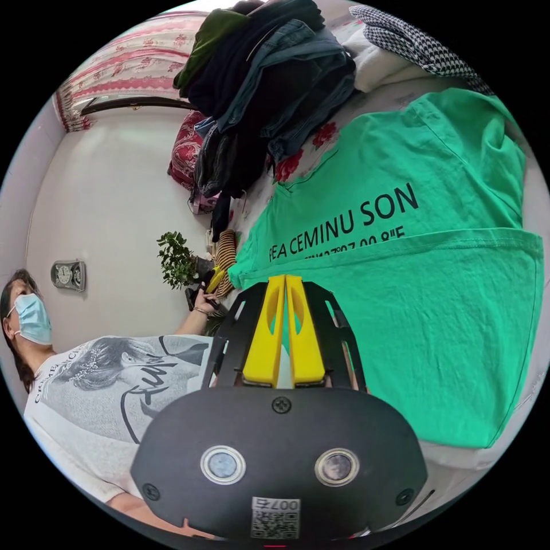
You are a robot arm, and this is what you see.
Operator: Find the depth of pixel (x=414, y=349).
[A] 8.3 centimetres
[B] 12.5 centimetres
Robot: B
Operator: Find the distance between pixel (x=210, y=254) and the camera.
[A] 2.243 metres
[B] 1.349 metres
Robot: B
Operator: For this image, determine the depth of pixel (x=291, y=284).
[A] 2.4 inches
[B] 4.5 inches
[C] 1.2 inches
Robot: B
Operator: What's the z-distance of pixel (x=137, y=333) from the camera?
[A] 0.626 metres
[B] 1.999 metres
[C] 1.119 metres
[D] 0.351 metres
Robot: C
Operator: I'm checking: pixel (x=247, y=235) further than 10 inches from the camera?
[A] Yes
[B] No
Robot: A
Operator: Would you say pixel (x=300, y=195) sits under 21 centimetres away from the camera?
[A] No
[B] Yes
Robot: A
